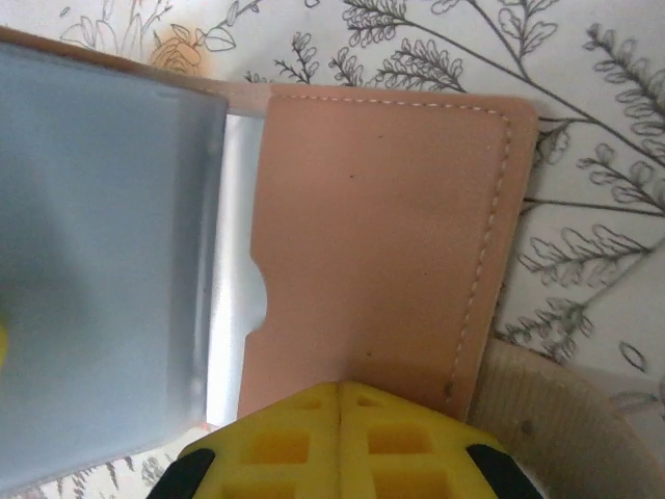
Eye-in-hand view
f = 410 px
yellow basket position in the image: not in this picture
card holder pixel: (384, 230)
